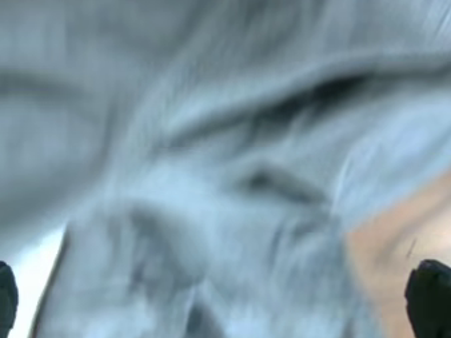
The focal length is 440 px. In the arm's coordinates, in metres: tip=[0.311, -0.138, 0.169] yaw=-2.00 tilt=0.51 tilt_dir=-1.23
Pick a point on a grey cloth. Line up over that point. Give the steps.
Grey cloth: pixel (179, 71)
Going straight down, the gripper lands at: (101, 156)
Gap right in the picture ≈ 0.049 m
Gap up in the picture ≈ 0.052 m
Picture right, in the arm's axes = (cos(yaw), sin(yaw)) = (cos(-2.00), sin(-2.00)) = (-0.416, -0.909)
Picture up, in the arm's axes = (-sin(yaw), cos(yaw)) = (0.909, -0.416)
Move = gap right · picture right + gap up · picture up = 0.049 · (-0.416, -0.909) + 0.052 · (0.909, -0.416) = (0.027, -0.066) m
Goal = tip + move = (0.311, -0.138) + (0.027, -0.066) = (0.338, -0.204) m
Length of the move = √(0.027² + (-0.066)²) = 0.071 m
Lined up before moving (within 0.02 m)? 0.071 ≥ 0.02, so no
